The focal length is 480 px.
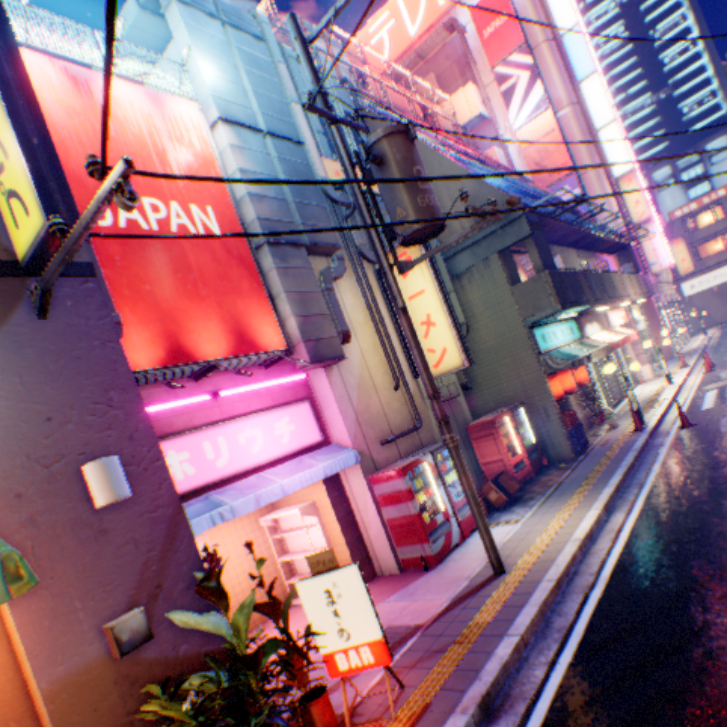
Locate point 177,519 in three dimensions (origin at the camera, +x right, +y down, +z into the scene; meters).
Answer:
(-1.96, 1.68, 5.22)

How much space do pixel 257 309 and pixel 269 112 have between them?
15.7 ft

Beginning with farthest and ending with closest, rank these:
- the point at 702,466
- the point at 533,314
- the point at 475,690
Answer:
the point at 533,314
the point at 702,466
the point at 475,690

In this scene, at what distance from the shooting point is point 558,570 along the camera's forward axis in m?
6.87

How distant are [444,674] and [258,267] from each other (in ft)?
24.6

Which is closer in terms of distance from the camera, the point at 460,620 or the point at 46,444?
the point at 46,444

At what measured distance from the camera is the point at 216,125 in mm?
9993

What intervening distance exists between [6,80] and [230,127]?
559 cm

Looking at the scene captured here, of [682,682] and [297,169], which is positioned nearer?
[682,682]

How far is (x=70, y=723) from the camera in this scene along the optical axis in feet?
13.2

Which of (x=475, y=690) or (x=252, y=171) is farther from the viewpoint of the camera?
(x=252, y=171)

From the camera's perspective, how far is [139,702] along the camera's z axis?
4373 millimetres

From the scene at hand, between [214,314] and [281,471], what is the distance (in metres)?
2.99

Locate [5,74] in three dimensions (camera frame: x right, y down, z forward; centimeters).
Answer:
(-316, -254, 486)

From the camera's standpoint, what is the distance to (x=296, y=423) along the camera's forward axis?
9.68 m

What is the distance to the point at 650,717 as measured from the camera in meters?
3.84

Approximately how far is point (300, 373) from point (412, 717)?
22.4 ft

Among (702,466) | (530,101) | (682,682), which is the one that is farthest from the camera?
(530,101)

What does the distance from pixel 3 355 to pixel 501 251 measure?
41.3 ft

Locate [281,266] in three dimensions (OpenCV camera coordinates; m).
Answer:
(-1.53, -1.82, 9.66)

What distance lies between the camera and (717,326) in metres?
45.9

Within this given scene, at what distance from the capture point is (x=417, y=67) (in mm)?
37434

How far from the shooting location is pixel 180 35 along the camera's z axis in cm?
1027
